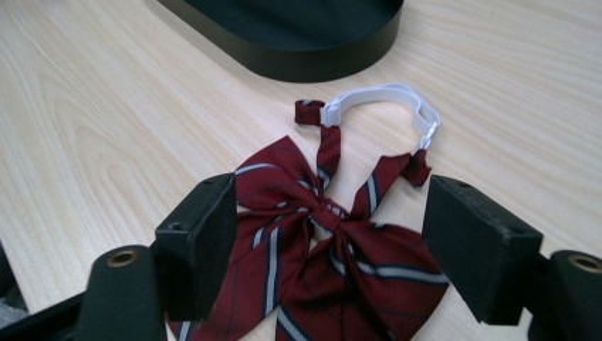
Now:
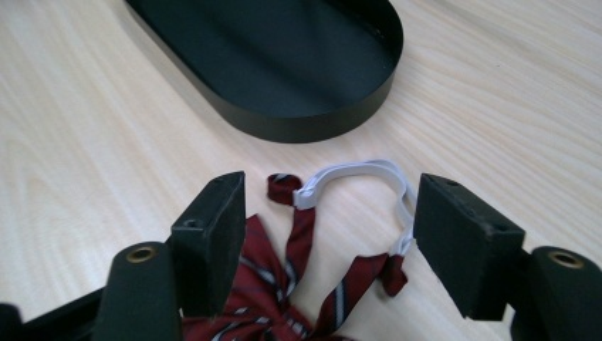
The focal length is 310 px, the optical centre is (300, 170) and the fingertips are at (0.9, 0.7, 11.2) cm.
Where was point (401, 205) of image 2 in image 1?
[418, 116]
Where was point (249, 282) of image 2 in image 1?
[286, 181]
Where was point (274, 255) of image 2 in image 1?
[307, 165]
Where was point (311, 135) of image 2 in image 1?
[328, 73]
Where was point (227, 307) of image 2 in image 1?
[269, 204]
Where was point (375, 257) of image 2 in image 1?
[398, 157]
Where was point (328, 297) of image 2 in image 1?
[361, 188]
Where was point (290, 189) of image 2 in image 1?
[316, 107]
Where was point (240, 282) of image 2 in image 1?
[277, 183]
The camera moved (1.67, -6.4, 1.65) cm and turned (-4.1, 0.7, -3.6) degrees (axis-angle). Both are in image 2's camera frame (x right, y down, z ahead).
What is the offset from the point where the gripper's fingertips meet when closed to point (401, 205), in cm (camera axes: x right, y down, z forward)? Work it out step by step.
Same point in image 1: (418, 116)
Lens distortion: small
Without the rotation = (418, 116) rotated by (4.1, -0.7, 3.6) degrees = (419, 101)
Parallax in y = 101 − 205 = -104 px
Pixels from centre = 101 − 170 = -69 px
Depth = (focal length × move down − pixels from centre × move ahead) ÷ parallax = (310 × (-6.4) − (-69) × 1.65) ÷ (-104) = (-1984 − (-113.85)) ÷ (-104) = -1870.15 ÷ (-104) = 18.0 cm
Right of the camera = (x − centre x) × depth ÷ focal length = (401 − 300) × 18.0 ÷ 310 = 5.9 cm
Down from the camera = (y − centre y) × depth ÷ focal length = (205 − 170) × 18.0 ÷ 310 = 2.0 cm
From the fingertips = (right, down, depth) − fingertips = (5.9, 2.0, 18.0) − (0.9, 0.7, 11.2) = (5.0, 1.3, 6.8) cm
Would the fingertips close on that exact spot? no
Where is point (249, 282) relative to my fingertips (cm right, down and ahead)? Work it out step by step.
Same point in image 1: (286, 181)
Lens distortion: small
Without the rotation = (286, 181) rotated by (4.1, -0.7, 3.6) degrees = (282, 158)
Parallax in y = 158 − 282 = -124 px
Pixels from centre = 158 − 170 = -12 px
Depth = (focal length × move down − pixels from centre × move ahead) ÷ parallax = (310 × (-6.4) − (-12) × 1.65) ÷ (-124) = (-1984 − (-19.8)) ÷ (-124) = -1964.2 ÷ (-124) = 15.8 cm
Right of the camera = (x − centre x) × depth ÷ focal length = (249 − 300) × 15.8 ÷ 310 = -2.6 cm
Down from the camera = (y − centre y) × depth ÷ focal length = (282 − 170) × 15.8 ÷ 310 = 5.7 cm
From the fingertips = (right, down, depth) − fingertips = (-2.6, 5.7, 15.8) − (0.9, 0.7, 11.2) = (-3.5, 5.0, 4.6) cm
Would the fingertips close on that exact spot? no
